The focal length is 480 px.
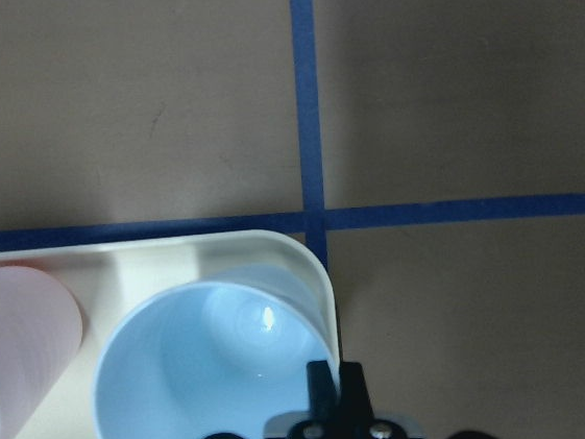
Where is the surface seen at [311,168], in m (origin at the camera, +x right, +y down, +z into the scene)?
(0.009, -0.023, 0.222)

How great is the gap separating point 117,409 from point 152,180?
0.102 m

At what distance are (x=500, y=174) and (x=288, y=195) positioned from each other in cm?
9.7

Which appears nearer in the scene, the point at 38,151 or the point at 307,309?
the point at 307,309

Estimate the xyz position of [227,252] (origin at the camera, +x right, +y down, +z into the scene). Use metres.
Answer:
(-0.030, 0.016, 0.228)

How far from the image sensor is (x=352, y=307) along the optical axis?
0.760 ft

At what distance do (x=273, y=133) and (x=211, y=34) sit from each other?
0.167 ft

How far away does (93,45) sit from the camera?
21.7 centimetres

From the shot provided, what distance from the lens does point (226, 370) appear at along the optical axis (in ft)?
0.719

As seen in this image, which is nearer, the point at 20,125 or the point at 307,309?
the point at 307,309

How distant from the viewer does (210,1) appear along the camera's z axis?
212mm

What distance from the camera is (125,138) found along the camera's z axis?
223 millimetres

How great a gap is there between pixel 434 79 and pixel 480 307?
108 millimetres

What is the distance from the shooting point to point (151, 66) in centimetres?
21.7

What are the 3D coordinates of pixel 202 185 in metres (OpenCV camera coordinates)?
(-0.041, -0.016, 0.225)

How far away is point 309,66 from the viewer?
0.215m

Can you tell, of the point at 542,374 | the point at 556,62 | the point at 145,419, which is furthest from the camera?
the point at 542,374

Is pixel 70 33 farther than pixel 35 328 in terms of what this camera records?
Yes

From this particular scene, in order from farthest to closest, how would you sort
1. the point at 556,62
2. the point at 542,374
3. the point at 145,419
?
the point at 542,374, the point at 556,62, the point at 145,419

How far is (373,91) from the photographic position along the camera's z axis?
21.5 centimetres

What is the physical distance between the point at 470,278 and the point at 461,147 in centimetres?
6.2

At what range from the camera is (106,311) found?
0.775ft

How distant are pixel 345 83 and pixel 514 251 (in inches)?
4.36
